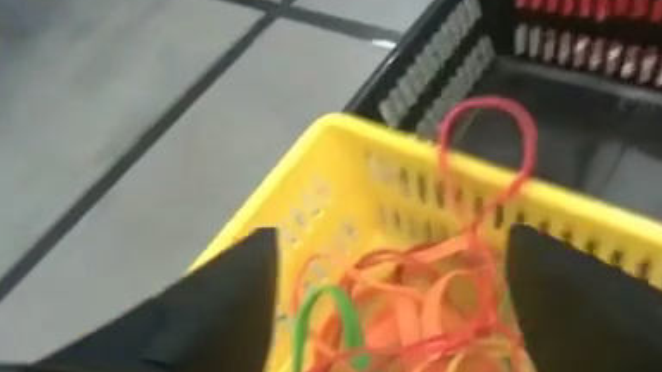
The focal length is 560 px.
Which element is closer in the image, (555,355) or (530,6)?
(555,355)

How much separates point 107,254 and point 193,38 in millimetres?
944

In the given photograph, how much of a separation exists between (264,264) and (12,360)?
1.718m

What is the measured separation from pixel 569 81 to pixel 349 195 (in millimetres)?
119

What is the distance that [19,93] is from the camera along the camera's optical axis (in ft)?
7.639

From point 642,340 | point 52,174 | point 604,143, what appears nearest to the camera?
point 642,340

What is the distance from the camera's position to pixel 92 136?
6.572ft

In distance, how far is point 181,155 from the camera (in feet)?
5.919

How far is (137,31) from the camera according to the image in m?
2.340

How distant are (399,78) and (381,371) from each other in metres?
0.107

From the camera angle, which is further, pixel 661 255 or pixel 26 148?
pixel 26 148

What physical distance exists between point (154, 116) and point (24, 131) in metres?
0.586

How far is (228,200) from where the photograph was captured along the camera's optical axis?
64.03 inches

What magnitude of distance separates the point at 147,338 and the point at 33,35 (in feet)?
9.721

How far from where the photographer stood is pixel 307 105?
5.775 ft

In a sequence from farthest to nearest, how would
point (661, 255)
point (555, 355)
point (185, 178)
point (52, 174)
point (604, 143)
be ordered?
point (52, 174) > point (185, 178) > point (604, 143) > point (661, 255) > point (555, 355)

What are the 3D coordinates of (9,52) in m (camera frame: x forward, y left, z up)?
(2.569, 1.479, 0.618)

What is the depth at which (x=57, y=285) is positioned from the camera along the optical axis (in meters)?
1.642

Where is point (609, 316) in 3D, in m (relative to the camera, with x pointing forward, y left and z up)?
(0.073, -0.037, -0.017)

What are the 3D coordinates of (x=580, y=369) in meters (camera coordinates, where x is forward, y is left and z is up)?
(0.081, -0.036, -0.026)

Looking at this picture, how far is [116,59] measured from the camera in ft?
7.419

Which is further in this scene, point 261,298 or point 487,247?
point 487,247

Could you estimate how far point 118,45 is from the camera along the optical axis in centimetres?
232.1
